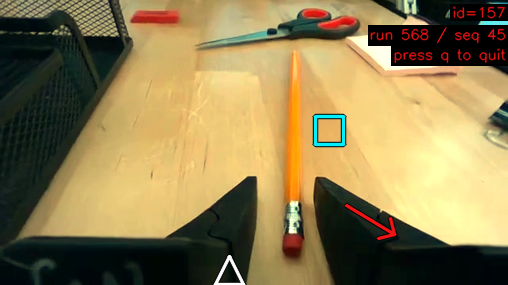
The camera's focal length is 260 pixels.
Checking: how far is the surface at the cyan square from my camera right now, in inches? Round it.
6 inches
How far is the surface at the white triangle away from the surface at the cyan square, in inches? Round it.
5 inches
